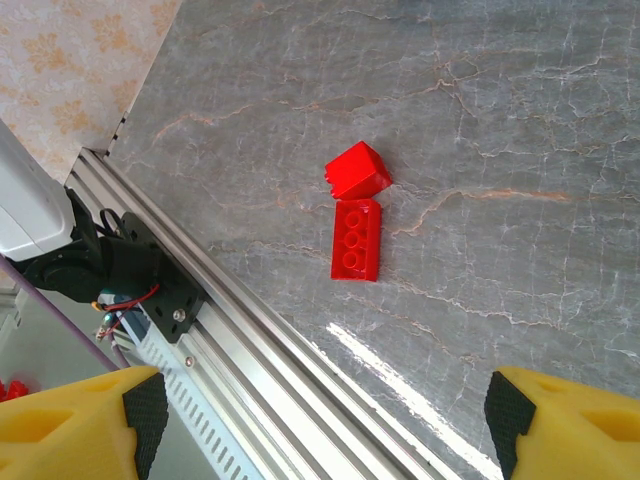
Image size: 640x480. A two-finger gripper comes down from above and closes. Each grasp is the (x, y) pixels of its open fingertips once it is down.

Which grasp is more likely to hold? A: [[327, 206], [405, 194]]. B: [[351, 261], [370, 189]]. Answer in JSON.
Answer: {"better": "A", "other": "too_narrow"}

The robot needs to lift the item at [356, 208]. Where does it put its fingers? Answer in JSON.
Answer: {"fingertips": [[332, 222], [393, 211]]}

